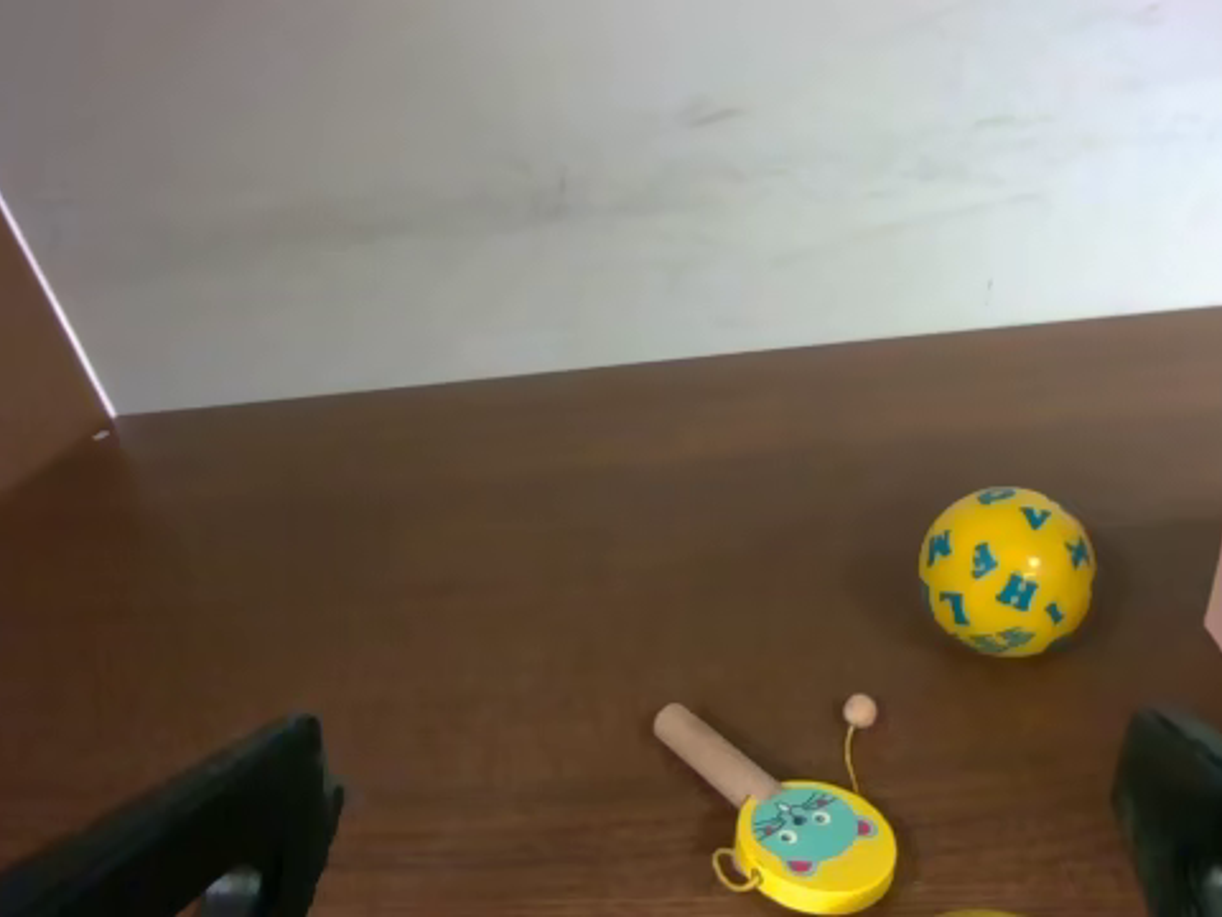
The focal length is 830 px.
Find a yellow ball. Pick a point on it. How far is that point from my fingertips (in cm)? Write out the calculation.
Where the fingertips would meet: at (727, 753), depth ≈ 9.5 cm
Yellow ball: at (1004, 564), depth ≈ 31.4 cm
Ahead = object depth - fingertip depth = 31.4 - 9.5 = 21.9 cm
Right of the fingertips ≈ 10.3 cm
Down from the fingertips ≈ 0.6 cm
Total distance = sqrt(ahead^2 + right^2 + down^2) = sqrt(21.9^2 + 10.3^2 + 0.6^2) = 24.2 cm
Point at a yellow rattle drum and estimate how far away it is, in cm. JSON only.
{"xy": [813, 852], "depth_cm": 25.3}
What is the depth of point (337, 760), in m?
0.336
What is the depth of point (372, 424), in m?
0.613
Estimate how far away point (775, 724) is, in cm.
32.4
